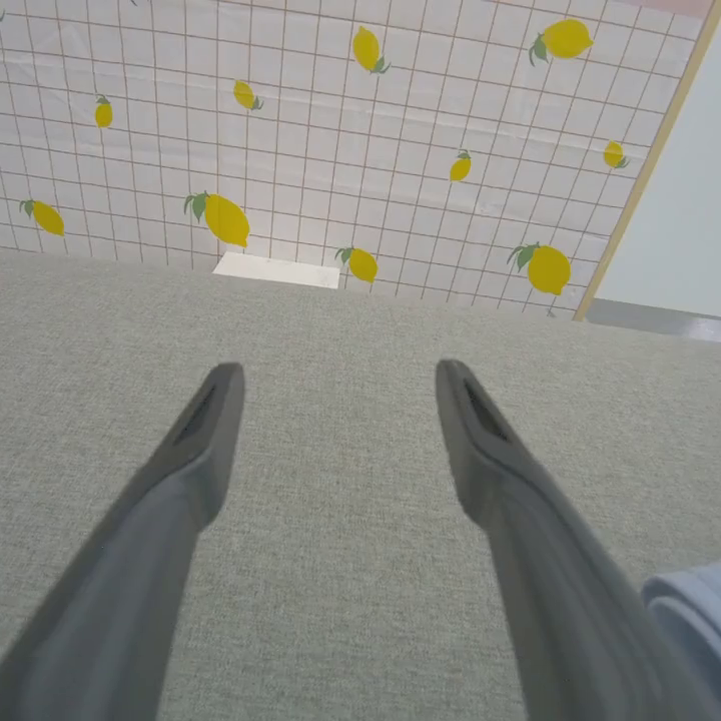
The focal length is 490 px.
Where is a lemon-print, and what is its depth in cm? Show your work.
Pixel: (226, 218)
Endpoints: (194, 194), (246, 238)
Size in pixels = √((246 − 194)² + (238 − 194)²) = 68 px
Physical size ≈ 12.0 cm
Depth = focal length × physical size / size in pixels = 490 × 12.0 / 68 = 86.5 cm
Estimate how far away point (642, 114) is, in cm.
74.0
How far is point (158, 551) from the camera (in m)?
0.07
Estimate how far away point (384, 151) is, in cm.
80.4
